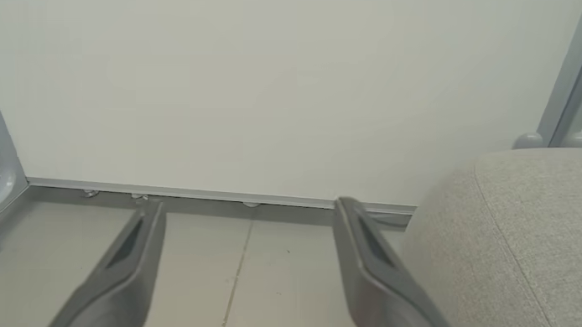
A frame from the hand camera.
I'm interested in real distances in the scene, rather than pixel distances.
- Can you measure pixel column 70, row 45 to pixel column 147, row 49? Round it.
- 13 cm.
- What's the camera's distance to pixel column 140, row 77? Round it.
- 64 cm.
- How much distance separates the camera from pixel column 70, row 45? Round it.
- 61 cm.
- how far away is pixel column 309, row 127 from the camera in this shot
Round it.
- 69 cm.
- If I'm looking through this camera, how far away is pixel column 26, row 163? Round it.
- 75 cm.
